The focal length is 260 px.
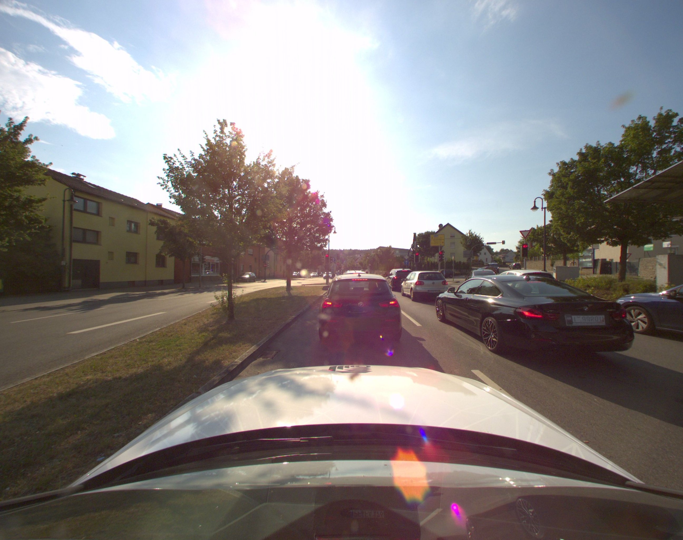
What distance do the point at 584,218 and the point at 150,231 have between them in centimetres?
3279

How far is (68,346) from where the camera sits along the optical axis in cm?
535

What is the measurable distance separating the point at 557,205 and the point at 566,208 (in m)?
0.59

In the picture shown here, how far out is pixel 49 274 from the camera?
1622cm

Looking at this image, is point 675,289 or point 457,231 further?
point 457,231

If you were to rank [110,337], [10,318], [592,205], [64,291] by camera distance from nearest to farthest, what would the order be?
[110,337]
[10,318]
[592,205]
[64,291]

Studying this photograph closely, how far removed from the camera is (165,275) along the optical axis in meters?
26.9

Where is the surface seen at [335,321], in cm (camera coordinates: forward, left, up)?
(496, 20, -100)

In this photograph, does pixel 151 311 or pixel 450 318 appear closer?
pixel 450 318

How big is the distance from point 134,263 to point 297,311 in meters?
22.7

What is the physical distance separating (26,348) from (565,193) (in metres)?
20.2

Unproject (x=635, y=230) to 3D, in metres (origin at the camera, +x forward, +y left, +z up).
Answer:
(12.15, -13.76, 1.77)

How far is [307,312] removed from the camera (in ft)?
30.7

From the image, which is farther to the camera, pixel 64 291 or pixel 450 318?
pixel 64 291

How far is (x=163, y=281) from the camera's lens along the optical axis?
26.5 metres

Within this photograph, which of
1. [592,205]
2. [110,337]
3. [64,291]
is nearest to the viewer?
[110,337]

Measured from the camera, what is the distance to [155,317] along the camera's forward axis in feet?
28.4

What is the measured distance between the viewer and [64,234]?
56.2ft

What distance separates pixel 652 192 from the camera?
978cm

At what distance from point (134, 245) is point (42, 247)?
666cm

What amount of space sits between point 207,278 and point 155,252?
10.1 metres

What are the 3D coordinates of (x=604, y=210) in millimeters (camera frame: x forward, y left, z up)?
(12565, -12710, 2837)

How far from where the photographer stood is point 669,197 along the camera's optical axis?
10094 mm
